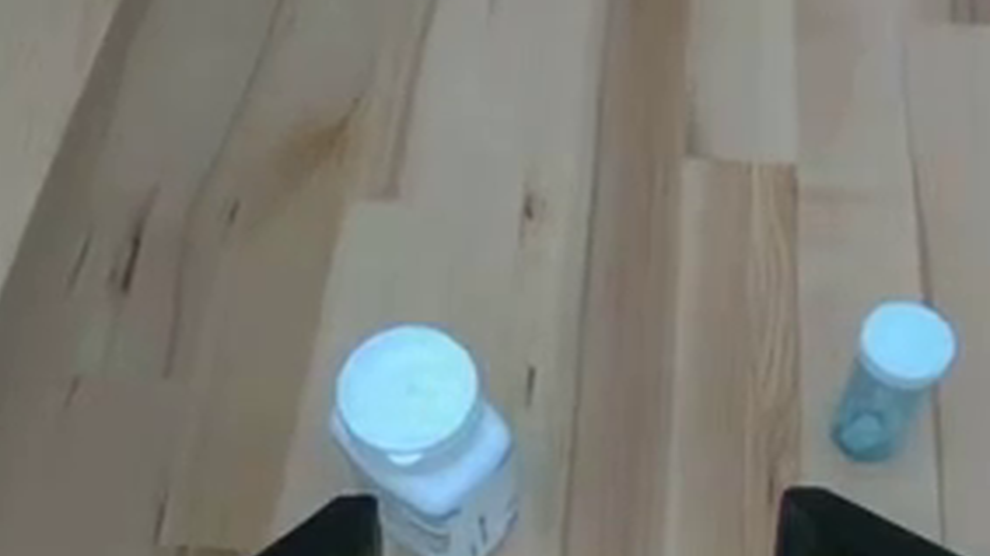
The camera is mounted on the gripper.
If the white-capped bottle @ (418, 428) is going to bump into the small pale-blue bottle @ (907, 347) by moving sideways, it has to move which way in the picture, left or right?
right
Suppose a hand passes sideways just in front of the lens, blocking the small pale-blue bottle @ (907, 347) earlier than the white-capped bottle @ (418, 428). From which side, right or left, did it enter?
right
